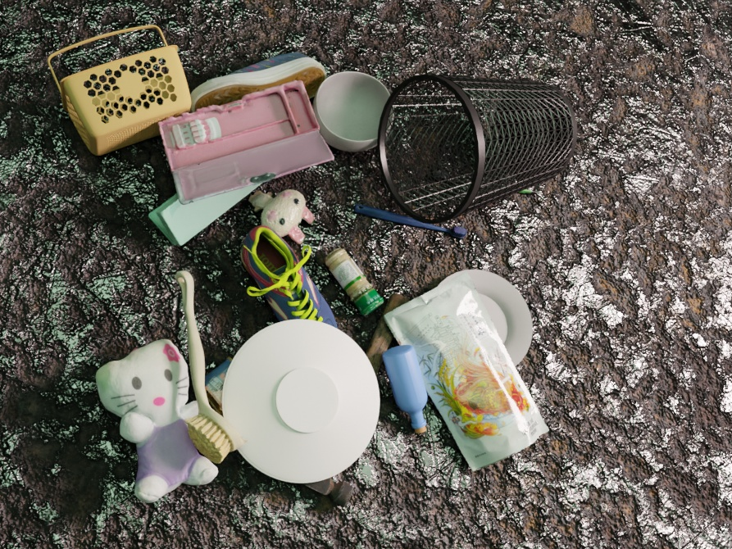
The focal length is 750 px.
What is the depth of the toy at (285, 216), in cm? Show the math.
Opposite edges: (254, 211), (311, 211)
Actual size ≈ 8.8 cm
Apparent size = 311 − 254 = 57 px
Depth = focal length × actual size / apparent size = 750 × 8.8 / 57 = 115.8 cm
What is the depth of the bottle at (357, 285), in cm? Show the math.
Opposite edges: (331, 251), (374, 309)
Actual size ≈ 11.2 cm
Apparent size = √((374 − 331)² + (309 − 251)²) = 72 px
Depth = focal length × actual size / apparent size = 750 × 11.2 / 72 = 116.7 cm
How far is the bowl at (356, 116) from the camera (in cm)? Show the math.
Opposite edges: (351, 71), (351, 152)
Actual size ≈ 13.3 cm
Apparent size = 152 − 71 = 81 px
Depth = focal length × actual size / apparent size = 750 × 13.3 / 81 = 123.1 cm
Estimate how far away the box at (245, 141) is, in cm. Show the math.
Opposite edges: (169, 165), (317, 120)
Actual size ≈ 23.0 cm
Apparent size = √((317 − 169)² + (165 − 120)²) = 155 px
Depth = focal length × actual size / apparent size = 750 × 23.0 / 155 = 111.3 cm
